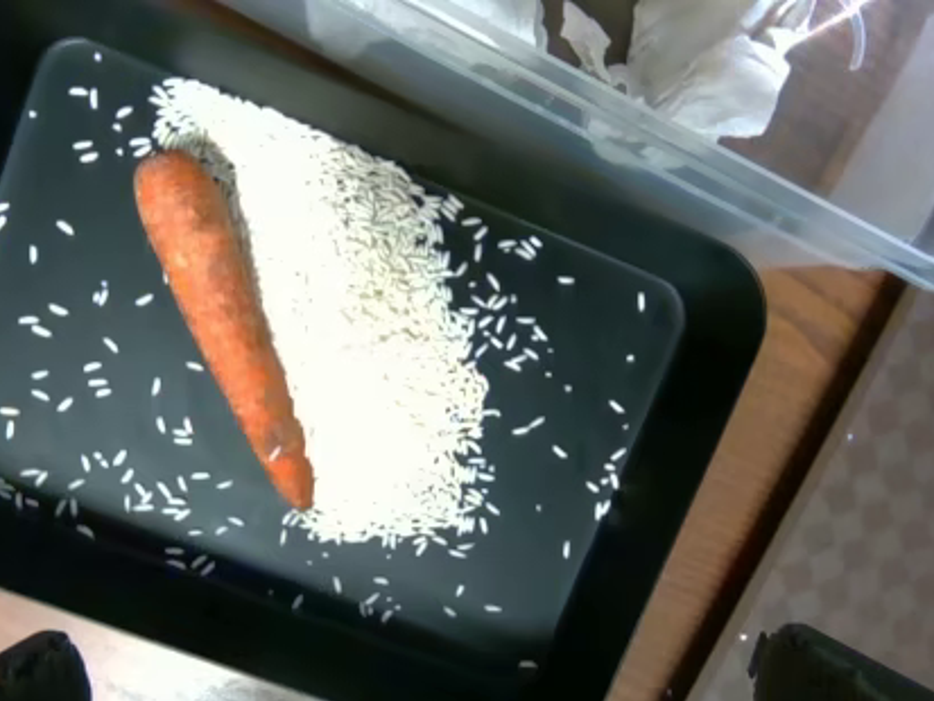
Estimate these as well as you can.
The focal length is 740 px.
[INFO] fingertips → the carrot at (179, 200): 18.7 cm
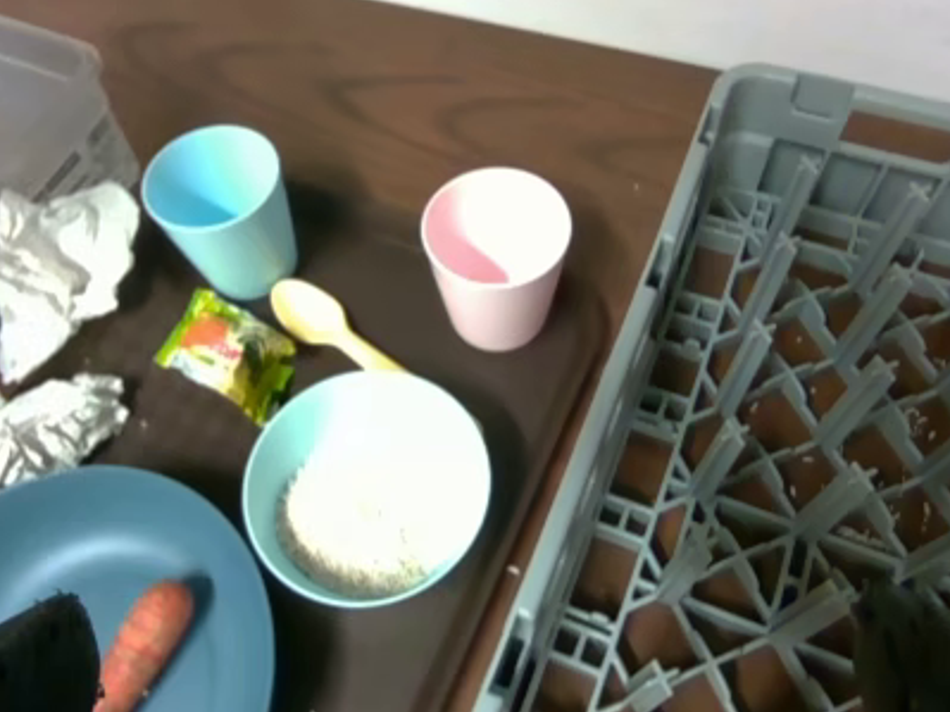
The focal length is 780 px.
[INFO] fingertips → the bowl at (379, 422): 32.2 cm
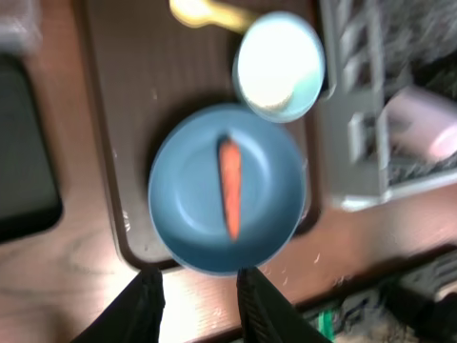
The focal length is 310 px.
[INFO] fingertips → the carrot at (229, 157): 29.9 cm
